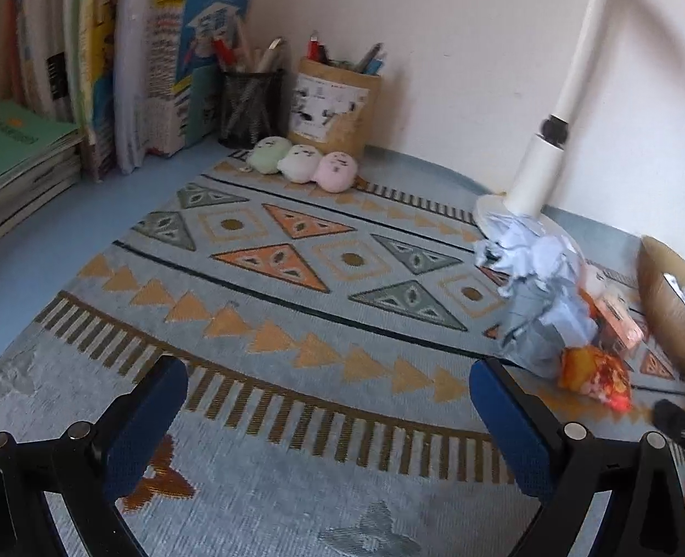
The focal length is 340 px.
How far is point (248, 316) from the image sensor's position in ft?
0.65

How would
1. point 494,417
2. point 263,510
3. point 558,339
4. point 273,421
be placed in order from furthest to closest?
point 558,339
point 273,421
point 263,510
point 494,417

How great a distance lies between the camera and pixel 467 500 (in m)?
0.13

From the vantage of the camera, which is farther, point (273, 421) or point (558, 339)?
point (558, 339)

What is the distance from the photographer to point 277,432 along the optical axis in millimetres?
147

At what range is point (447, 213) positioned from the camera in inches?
14.24

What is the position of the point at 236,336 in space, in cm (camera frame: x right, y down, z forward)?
(-6.0, 3.3, 18.4)

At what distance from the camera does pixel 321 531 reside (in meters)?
0.11

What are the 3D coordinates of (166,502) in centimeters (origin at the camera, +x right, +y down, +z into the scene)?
(-7.3, 9.6, 10.6)

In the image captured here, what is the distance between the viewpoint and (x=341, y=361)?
187mm

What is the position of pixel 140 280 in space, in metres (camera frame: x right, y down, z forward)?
(-0.132, 0.003, 0.194)

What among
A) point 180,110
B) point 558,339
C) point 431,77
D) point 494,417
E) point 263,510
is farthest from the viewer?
point 431,77

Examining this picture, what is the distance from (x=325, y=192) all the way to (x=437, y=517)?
295 mm

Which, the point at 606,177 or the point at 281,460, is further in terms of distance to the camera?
the point at 606,177

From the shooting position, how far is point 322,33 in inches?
13.75

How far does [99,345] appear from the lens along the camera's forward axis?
15.1 cm

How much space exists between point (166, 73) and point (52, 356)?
29.0cm

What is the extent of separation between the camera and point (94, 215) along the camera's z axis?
0.760 ft

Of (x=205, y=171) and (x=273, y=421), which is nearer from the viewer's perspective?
(x=273, y=421)

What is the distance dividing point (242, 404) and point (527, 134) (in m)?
0.45

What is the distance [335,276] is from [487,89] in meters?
0.33

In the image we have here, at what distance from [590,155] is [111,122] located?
600mm

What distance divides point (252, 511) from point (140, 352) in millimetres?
101
